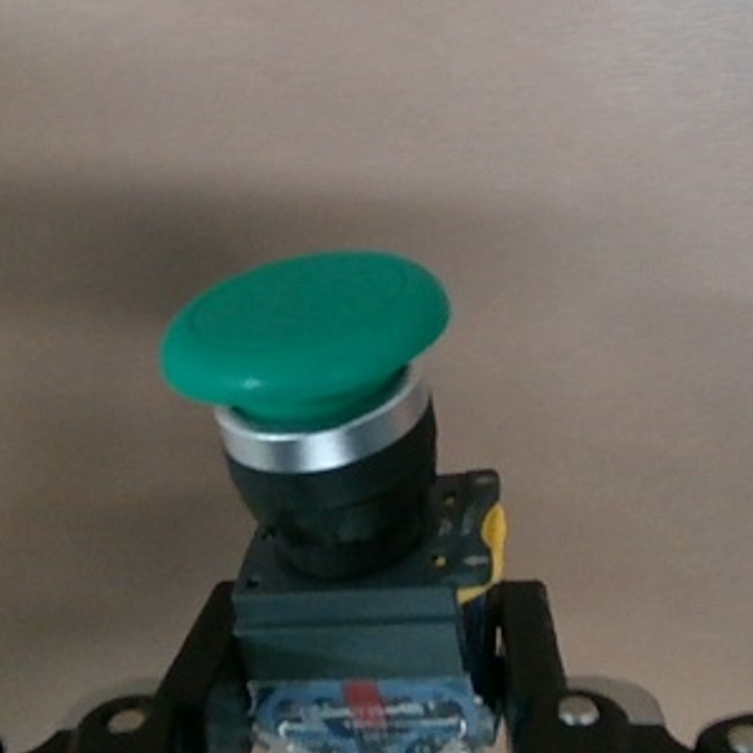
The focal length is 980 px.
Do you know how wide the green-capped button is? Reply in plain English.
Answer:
Side to side, the width of the green-capped button is about 3.6 cm.
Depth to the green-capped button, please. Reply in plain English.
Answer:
From where the picture was taken, the green-capped button is about 11.8 cm away.
